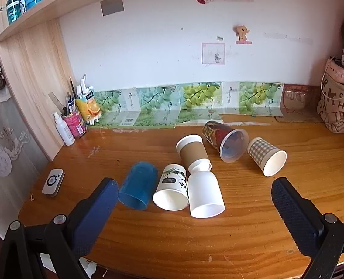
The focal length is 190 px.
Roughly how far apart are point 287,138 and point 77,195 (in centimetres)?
61.3

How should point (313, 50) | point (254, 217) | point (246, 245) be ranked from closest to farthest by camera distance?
1. point (246, 245)
2. point (254, 217)
3. point (313, 50)

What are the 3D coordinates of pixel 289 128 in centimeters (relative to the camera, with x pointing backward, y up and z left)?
(-49.8, 2.8, -36.4)

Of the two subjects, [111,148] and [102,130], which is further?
[102,130]

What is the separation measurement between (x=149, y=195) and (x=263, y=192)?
0.821ft

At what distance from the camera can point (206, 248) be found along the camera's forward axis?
30.6 centimetres

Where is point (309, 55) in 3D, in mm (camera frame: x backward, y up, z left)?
(-430, 266, -432)

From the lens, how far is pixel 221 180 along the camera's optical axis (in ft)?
1.37

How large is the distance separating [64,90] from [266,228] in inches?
29.70

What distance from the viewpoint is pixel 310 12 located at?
338 millimetres

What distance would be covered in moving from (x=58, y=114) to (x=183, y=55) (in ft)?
1.58

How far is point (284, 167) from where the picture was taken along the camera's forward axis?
0.40 meters

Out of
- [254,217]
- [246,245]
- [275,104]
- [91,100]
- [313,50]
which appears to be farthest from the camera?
[91,100]

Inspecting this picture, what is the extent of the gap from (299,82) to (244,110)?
0.23 m

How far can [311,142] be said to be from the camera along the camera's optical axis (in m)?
0.44

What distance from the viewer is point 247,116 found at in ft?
1.91

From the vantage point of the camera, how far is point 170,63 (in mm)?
563

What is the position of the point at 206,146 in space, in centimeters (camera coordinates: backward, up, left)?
(-51.0, -2.0, -9.6)

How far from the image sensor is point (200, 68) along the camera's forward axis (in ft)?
1.83

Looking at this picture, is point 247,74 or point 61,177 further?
point 247,74

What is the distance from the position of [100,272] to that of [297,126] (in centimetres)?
67.3

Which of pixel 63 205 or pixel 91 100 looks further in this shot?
pixel 91 100

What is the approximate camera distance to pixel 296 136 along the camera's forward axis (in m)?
0.47
